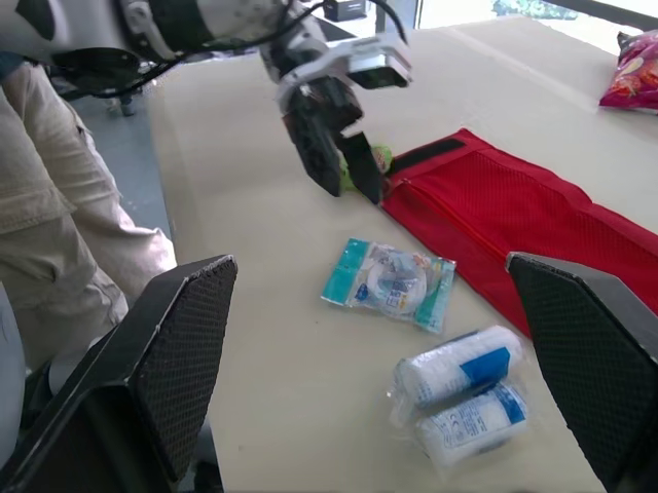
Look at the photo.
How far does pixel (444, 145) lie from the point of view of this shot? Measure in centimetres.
roughly 48.8 cm
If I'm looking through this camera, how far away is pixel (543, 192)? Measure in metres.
roughly 0.415 m
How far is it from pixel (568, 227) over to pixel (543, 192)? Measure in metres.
roughly 0.054 m
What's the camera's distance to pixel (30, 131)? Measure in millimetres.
roughly 637 mm
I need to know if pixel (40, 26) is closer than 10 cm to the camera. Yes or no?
no
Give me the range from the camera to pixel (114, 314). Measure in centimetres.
roughly 78.3 cm
